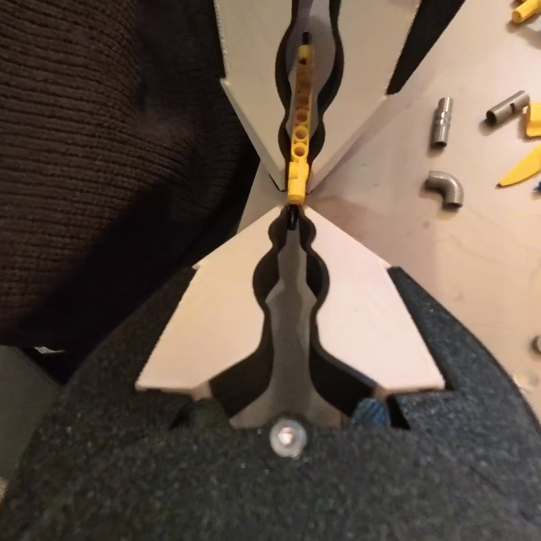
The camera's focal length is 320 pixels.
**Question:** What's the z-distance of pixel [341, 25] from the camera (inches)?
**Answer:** around 3.6 in

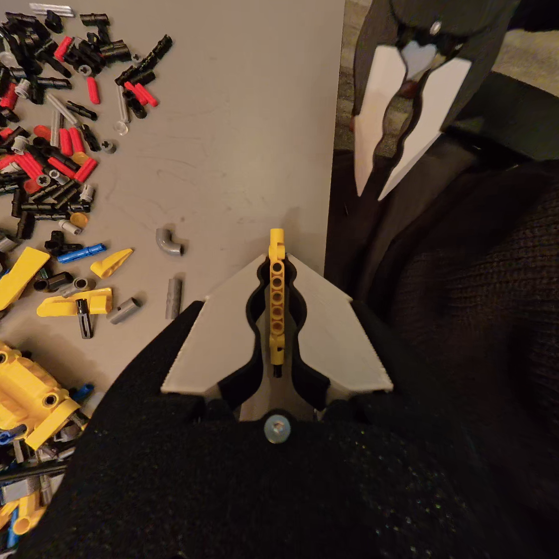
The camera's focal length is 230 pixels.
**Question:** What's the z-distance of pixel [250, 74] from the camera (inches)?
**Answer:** around 6.7 in

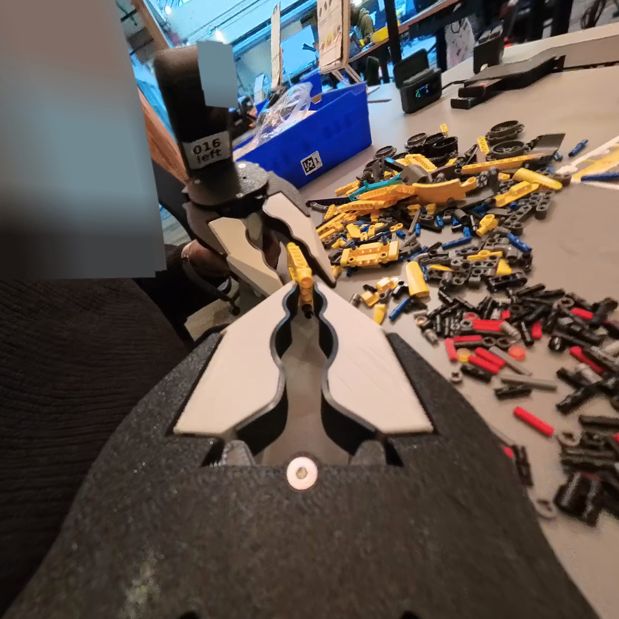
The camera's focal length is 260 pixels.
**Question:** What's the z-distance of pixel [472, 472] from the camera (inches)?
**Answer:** around 2.2 in

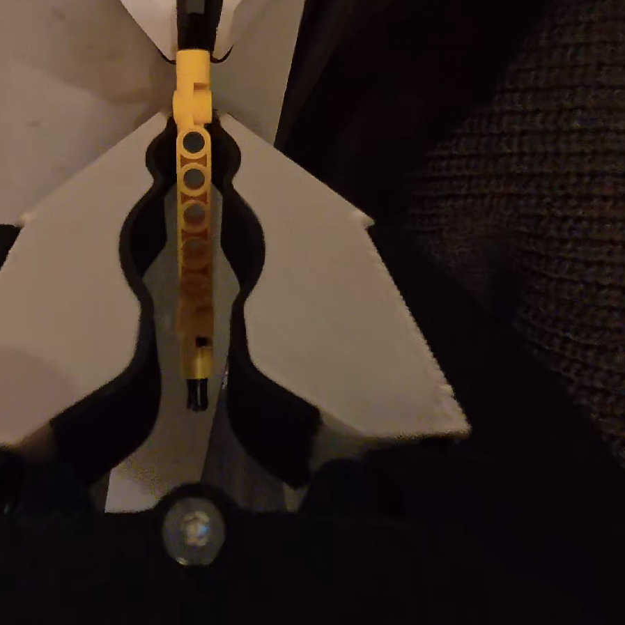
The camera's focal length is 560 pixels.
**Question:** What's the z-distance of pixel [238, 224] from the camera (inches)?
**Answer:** around 4.0 in

